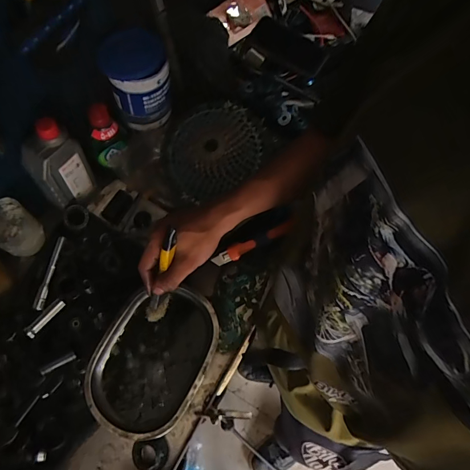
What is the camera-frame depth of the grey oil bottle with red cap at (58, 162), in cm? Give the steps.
Edge pixels: (36, 121), (90, 195)
Real size across the view ≈ 14.7 cm
Size in the image = √((90 - 36)² + (195 - 121)²) = 92 px
Focal length ≈ 350 px
Distance = focal length × real size / size in the image = 350 × 14.7 / 92 = 55.9 cm
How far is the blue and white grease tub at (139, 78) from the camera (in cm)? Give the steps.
Edge pixels: (121, 30), (162, 125)
Real size across the view ≈ 17.3 cm
Size in the image = √((162 - 121)² + (125 - 30)²) = 103 px
Distance = focal length × real size / size in the image = 350 × 17.3 / 103 = 58.8 cm
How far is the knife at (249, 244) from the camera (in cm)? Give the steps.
Edge pixels: (212, 262), (293, 222)
Real size across the view ≈ 14.8 cm
Size in the image = √((293 - 212)² + (262 - 222)²) = 90 px
Distance = focal length × real size / size in the image = 350 × 14.8 / 90 = 57.6 cm
